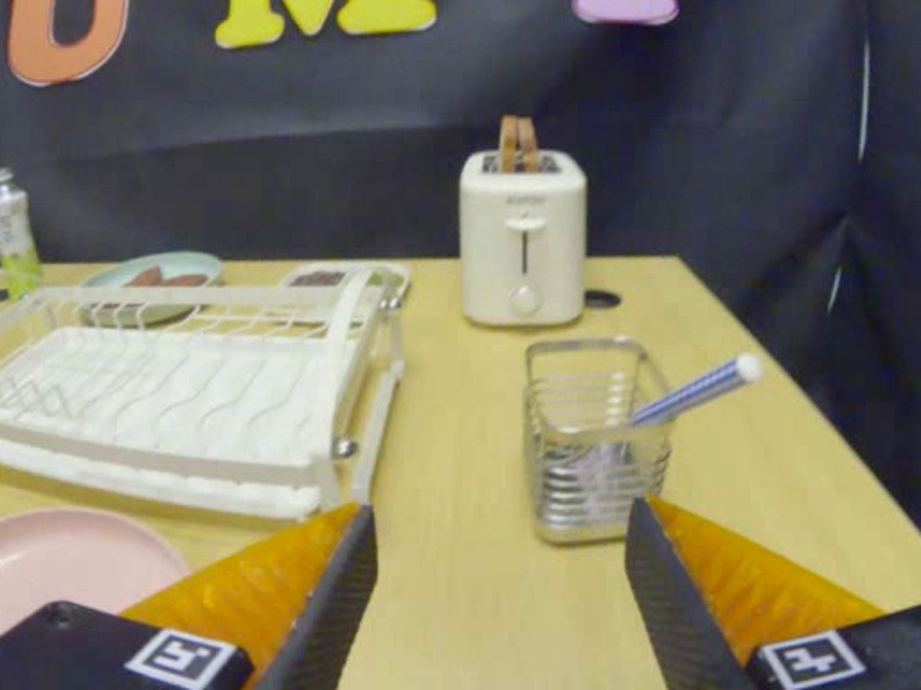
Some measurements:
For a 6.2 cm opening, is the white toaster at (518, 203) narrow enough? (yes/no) No
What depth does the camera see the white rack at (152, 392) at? About 42.3 cm
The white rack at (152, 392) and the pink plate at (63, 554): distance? About 21.3 cm
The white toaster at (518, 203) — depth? About 52.3 cm
